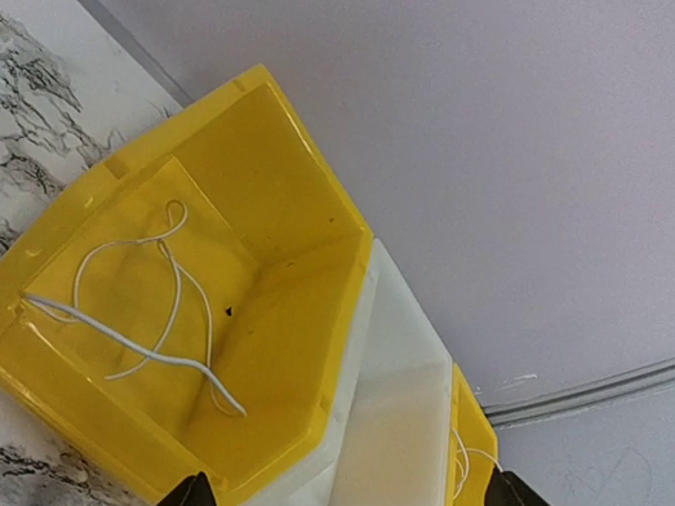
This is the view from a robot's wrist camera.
pixel x=75, y=243 camera range (mm) = 170
greater camera distance (pixel x=66, y=501, pixel x=633, y=438) = pixel x=633, y=438
depth of pixel x=163, y=172 (mm) = 232
pixel x=70, y=353 distance from lens (mm) = 117
lens-to-pixel x=444, y=385 distance (mm) = 286
